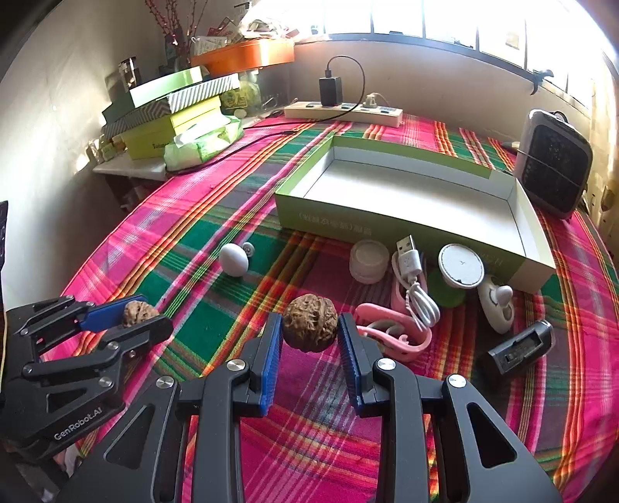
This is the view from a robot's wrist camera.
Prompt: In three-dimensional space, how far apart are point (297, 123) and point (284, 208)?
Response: 34.1 cm

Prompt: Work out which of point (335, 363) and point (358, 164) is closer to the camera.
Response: point (335, 363)

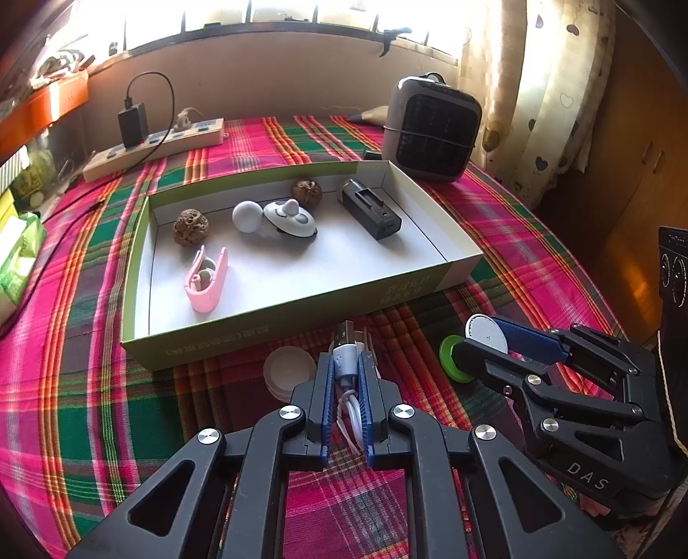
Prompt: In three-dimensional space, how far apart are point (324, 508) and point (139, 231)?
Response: 21.0 cm

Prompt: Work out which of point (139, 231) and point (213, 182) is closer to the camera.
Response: point (139, 231)

